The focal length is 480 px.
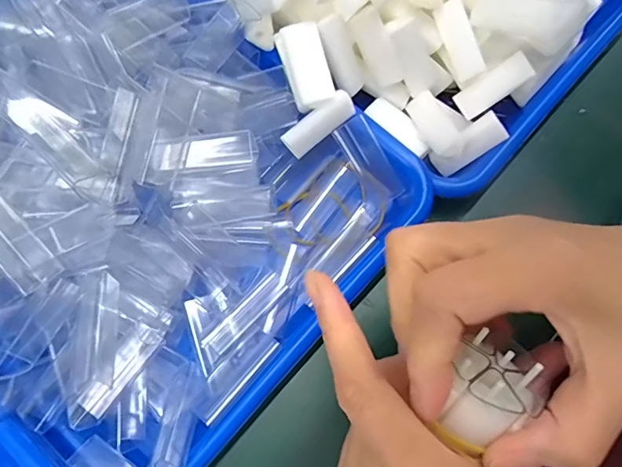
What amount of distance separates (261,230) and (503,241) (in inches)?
5.91

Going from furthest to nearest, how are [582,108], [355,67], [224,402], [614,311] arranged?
[582,108]
[355,67]
[224,402]
[614,311]

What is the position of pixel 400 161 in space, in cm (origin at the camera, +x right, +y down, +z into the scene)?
(5.4, -4.3, 28.9)

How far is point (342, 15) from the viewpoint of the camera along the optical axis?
27.6 cm

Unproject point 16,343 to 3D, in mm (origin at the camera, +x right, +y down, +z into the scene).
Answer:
(-150, 56, 244)

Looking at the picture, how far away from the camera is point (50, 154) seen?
9.73 inches

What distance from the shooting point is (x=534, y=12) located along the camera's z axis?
264 millimetres

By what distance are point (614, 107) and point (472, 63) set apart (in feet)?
0.42

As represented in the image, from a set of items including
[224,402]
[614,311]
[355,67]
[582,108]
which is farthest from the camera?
[582,108]

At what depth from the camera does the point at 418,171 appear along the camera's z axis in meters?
0.28

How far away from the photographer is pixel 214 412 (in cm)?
26.0

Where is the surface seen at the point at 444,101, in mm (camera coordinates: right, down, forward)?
(85, -84, 304)

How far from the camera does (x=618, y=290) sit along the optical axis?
0.16 m

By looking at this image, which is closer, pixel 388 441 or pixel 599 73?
pixel 388 441

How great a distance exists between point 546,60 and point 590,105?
7.6 centimetres

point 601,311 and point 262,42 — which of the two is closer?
point 601,311

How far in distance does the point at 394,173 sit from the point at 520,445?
0.17 metres

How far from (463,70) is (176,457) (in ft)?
0.88

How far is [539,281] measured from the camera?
16.1 cm

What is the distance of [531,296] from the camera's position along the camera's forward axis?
0.16m

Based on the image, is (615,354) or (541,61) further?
(541,61)

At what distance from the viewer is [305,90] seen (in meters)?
0.28

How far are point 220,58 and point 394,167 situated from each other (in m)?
0.13
